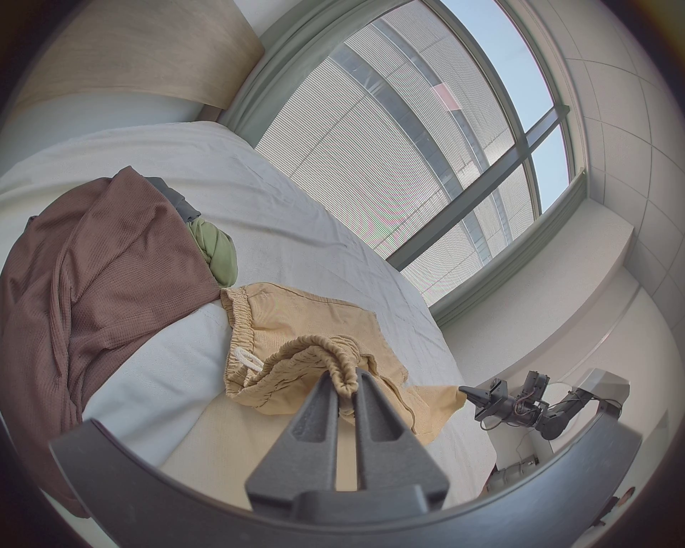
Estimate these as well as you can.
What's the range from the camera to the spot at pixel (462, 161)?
around 112.6cm
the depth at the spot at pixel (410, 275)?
around 159.6cm
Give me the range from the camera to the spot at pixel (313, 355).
around 8.7cm
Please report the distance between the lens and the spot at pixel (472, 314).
around 178.1cm
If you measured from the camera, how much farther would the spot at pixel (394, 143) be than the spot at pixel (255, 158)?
around 25.6cm
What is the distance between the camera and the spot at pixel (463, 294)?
around 167.7cm
